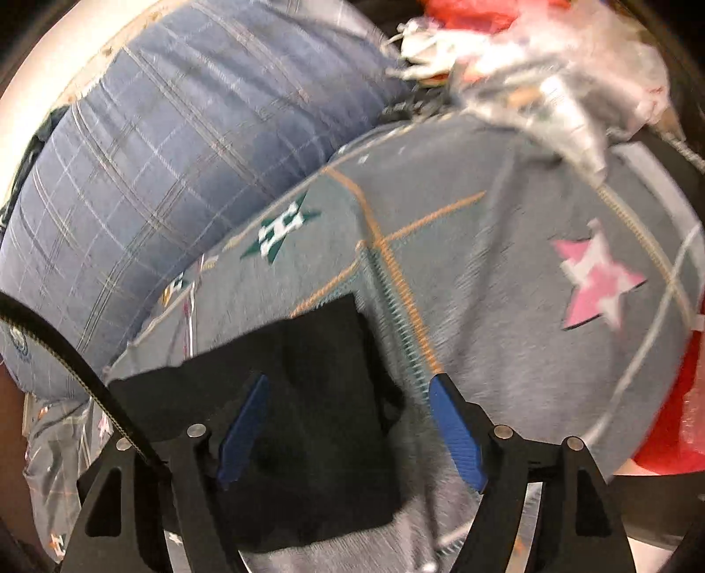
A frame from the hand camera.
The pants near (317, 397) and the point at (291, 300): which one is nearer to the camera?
the pants near (317, 397)

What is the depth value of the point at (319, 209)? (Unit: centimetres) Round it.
27 cm

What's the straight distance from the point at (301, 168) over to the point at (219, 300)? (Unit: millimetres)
254 mm

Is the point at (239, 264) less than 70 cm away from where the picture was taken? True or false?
true

